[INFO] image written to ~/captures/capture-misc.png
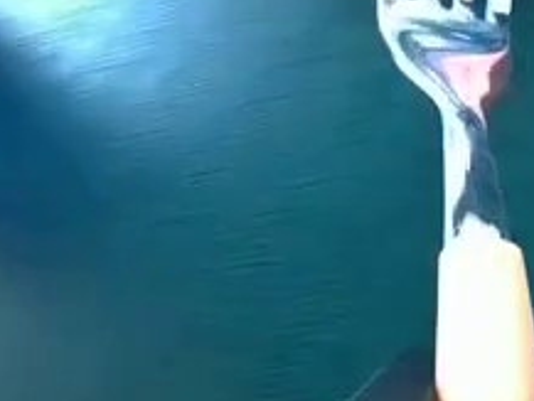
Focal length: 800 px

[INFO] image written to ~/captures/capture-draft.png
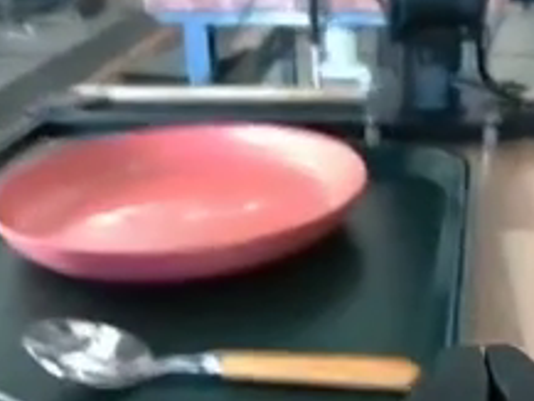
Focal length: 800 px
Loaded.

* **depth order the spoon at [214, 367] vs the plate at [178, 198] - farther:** the plate
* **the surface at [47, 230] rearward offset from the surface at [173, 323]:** 110 millimetres
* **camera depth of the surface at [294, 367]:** 401 millimetres
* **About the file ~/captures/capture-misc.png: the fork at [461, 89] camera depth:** 125 millimetres
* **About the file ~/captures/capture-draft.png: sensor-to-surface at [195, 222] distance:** 595 millimetres
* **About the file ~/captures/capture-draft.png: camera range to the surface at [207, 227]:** 583 millimetres
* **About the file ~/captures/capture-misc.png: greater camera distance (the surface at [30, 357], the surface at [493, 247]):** the surface at [30, 357]
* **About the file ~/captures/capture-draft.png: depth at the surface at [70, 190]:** 630 millimetres
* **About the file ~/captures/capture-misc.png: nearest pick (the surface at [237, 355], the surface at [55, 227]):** the surface at [237, 355]
